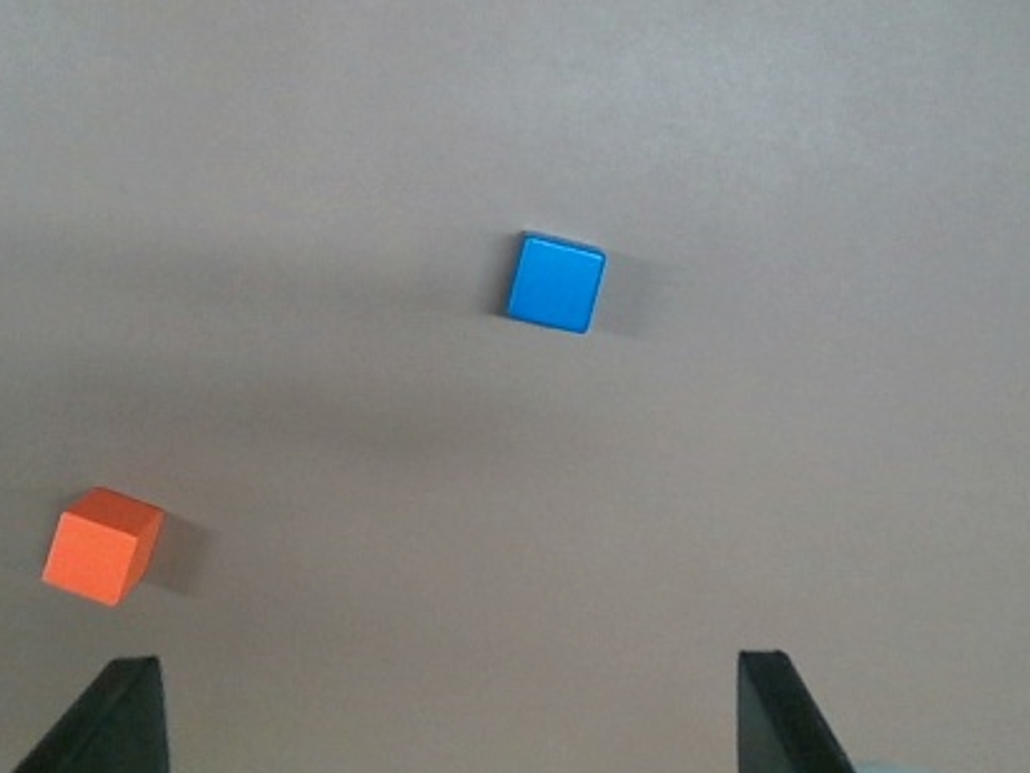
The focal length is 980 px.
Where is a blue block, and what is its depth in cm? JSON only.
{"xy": [556, 272], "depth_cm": 57.8}
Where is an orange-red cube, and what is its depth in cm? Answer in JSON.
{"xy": [104, 538], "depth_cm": 60.4}
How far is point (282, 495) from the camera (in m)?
0.650
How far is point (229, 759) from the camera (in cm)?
68.4
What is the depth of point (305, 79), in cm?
60.5
